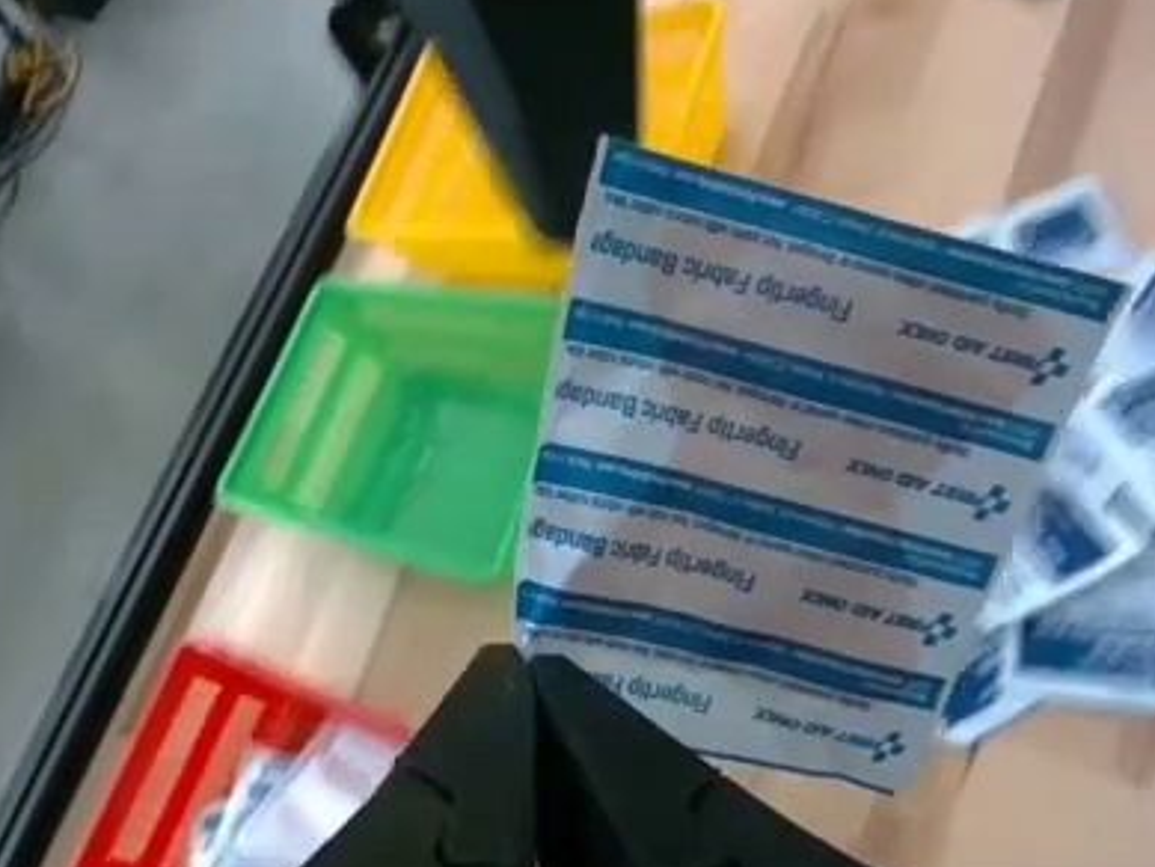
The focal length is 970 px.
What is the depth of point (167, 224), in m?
2.286
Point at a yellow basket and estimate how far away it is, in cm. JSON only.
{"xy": [446, 244], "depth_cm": 41.4}
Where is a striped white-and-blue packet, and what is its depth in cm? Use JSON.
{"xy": [820, 369], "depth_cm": 10.6}
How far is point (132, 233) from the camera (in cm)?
234.6
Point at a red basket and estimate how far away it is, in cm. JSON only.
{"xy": [227, 708], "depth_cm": 40.9}
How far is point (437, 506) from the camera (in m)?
0.431
